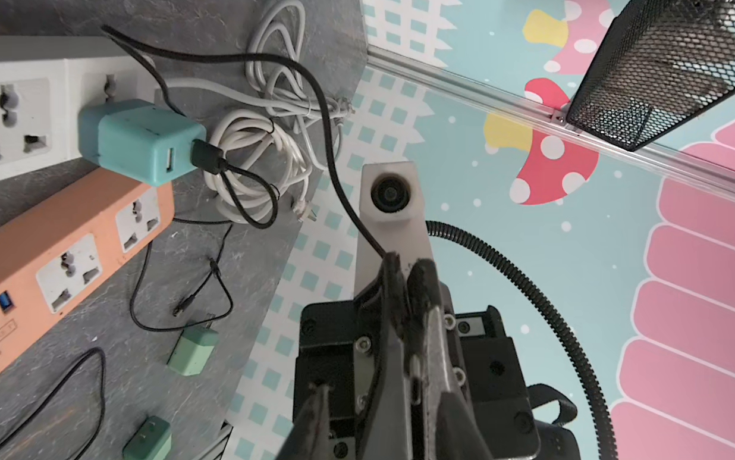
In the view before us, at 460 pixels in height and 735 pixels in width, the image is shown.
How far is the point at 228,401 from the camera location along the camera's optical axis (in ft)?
2.312

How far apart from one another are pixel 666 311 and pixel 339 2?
0.756m

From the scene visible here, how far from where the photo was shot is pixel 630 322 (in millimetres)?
730

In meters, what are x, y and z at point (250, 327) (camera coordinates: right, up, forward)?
(-0.190, -0.146, 0.674)

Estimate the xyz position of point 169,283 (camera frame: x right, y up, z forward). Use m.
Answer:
(-0.188, -0.046, 0.391)

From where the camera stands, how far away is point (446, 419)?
8.5 centimetres

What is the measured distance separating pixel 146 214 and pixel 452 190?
2.016 ft

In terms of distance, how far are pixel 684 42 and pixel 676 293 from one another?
0.600 meters

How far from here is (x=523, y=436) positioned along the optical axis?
0.178 metres

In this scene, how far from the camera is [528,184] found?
783mm

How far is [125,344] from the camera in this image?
36.0 cm

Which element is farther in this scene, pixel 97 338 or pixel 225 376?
pixel 225 376

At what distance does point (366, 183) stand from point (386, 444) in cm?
13.1

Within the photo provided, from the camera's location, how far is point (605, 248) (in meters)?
0.753

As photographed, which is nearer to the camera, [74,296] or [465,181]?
[74,296]

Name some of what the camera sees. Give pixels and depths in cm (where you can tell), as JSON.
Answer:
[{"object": "black cable", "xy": [362, 229]}, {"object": "teal charger", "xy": [140, 142], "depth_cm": 19.3}]

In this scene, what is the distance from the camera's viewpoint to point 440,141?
81.0cm
